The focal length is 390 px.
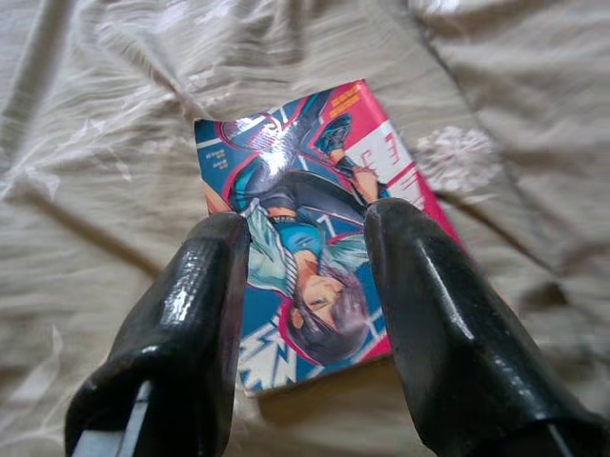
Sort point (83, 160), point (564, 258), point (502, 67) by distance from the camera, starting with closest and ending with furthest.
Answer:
point (564, 258)
point (502, 67)
point (83, 160)

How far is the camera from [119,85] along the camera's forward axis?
14.96 inches

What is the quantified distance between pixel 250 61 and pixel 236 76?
26 mm

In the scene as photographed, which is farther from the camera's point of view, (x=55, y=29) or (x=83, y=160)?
(x=55, y=29)

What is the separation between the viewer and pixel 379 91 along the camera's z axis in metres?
0.315

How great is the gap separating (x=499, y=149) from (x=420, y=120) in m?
0.065

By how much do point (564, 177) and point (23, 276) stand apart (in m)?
0.351

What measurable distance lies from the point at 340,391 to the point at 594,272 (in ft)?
0.451

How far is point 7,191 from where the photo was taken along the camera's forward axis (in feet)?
1.052

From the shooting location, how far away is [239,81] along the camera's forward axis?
354mm

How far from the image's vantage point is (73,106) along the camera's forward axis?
374 millimetres

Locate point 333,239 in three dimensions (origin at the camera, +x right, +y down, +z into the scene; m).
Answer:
(0.019, 0.010, 0.242)

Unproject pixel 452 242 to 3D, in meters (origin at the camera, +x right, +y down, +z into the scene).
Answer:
(0.028, 0.004, 0.071)

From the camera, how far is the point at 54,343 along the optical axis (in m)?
0.246

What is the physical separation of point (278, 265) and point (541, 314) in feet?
0.493

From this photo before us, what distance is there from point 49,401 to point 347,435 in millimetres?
178

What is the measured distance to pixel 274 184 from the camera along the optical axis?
272 mm

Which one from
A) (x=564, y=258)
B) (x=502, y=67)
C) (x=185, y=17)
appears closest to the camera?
(x=564, y=258)

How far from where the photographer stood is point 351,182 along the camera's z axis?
263 mm

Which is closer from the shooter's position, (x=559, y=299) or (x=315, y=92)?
(x=559, y=299)

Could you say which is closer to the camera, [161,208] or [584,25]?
[584,25]

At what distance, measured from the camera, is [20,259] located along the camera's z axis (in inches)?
11.11

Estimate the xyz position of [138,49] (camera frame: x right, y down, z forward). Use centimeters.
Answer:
(-17.6, -18.7, 40.9)
